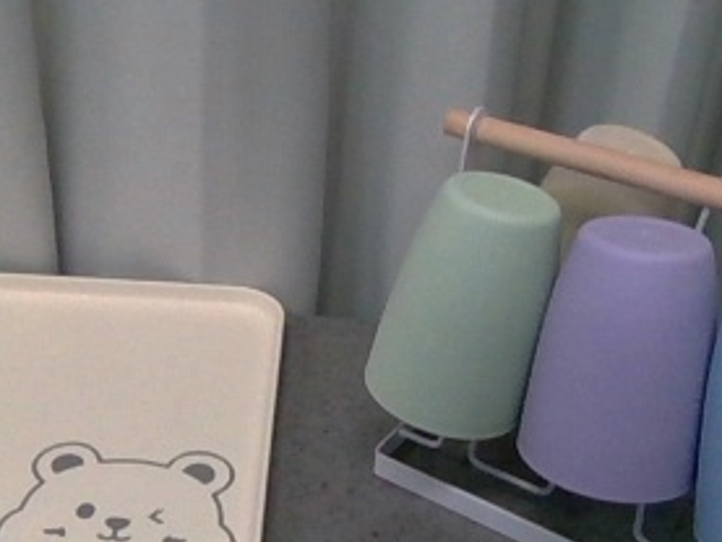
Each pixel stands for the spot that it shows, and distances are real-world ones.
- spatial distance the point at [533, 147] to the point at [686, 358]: 12.1 cm
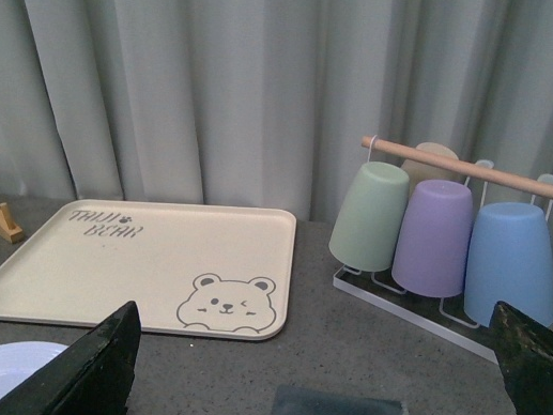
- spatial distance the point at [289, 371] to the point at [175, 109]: 40.1 cm
